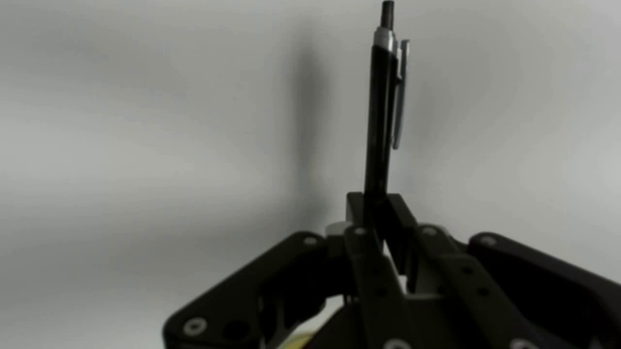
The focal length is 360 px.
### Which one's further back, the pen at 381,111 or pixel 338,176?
Pixel 338,176.

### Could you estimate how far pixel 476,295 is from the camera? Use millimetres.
88 millimetres.

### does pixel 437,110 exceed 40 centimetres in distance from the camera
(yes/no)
No.

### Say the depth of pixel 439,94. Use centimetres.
18.2 centimetres.

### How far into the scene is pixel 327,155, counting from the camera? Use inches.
7.8 inches.

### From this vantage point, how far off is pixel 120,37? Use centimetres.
18.7 centimetres.

